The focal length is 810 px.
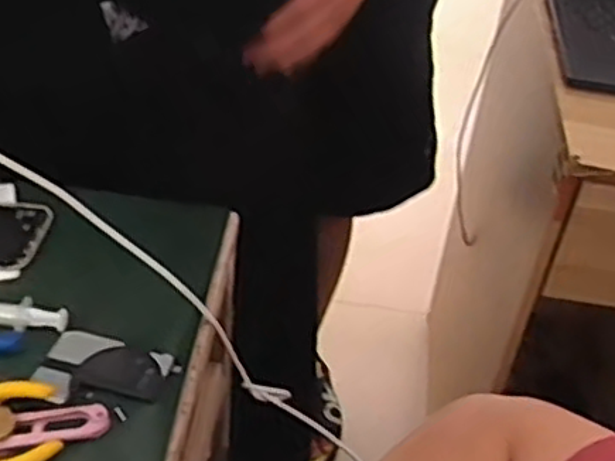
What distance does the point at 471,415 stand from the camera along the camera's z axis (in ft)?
1.287

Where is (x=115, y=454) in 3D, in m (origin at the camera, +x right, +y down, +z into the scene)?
(-0.110, 0.129, 0.480)

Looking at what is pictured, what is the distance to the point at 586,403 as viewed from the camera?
150.5 centimetres

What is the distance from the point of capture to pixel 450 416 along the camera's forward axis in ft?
1.274

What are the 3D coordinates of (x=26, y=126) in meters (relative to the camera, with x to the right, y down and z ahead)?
(-0.276, -0.103, 0.809)

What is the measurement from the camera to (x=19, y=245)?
598mm

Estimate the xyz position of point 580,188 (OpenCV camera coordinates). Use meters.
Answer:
(0.248, -0.038, 0.724)

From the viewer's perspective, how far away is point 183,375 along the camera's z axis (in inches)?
20.62

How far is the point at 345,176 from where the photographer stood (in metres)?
1.174

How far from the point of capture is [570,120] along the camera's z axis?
0.749m

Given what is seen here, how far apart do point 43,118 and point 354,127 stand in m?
0.467

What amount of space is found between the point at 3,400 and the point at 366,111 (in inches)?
29.27

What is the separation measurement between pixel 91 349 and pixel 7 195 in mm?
176

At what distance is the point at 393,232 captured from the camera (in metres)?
2.139

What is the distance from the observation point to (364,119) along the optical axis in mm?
1138
